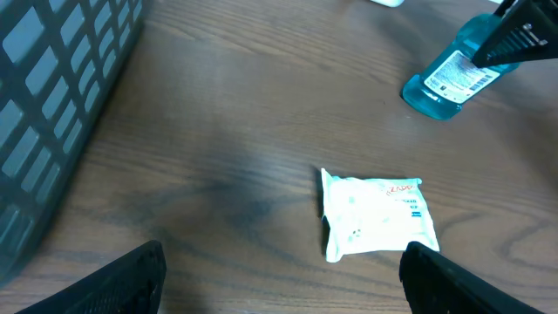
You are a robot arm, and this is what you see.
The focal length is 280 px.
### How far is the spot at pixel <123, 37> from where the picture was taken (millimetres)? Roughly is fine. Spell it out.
two hundred forty-eight millimetres

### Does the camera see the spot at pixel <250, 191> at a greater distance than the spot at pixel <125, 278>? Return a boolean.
true

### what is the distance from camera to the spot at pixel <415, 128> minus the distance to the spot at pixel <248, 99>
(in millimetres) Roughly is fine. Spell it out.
fifty-six millimetres

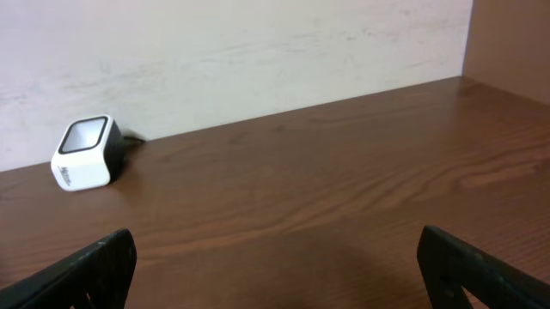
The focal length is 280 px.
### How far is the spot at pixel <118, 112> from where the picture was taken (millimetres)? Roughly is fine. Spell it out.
five hundred sixty-three millimetres

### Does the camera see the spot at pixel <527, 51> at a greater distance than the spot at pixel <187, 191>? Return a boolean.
true

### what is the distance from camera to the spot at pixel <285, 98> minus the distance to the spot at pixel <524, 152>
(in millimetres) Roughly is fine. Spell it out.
two hundred twenty-seven millimetres

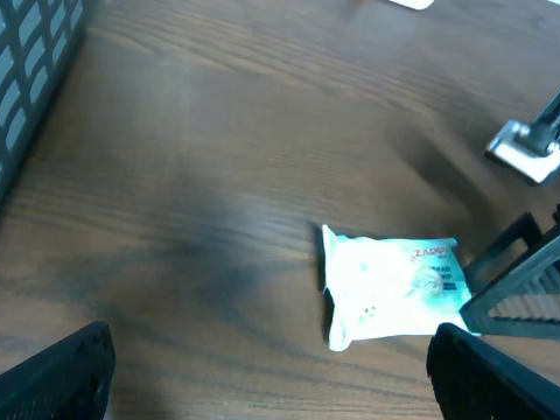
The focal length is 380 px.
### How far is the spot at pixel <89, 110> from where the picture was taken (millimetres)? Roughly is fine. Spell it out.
two hundred ninety millimetres

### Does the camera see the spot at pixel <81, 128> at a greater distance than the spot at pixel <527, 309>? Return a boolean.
true

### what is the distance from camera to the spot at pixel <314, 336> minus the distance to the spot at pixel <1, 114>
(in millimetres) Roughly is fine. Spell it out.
seventy-seven millimetres

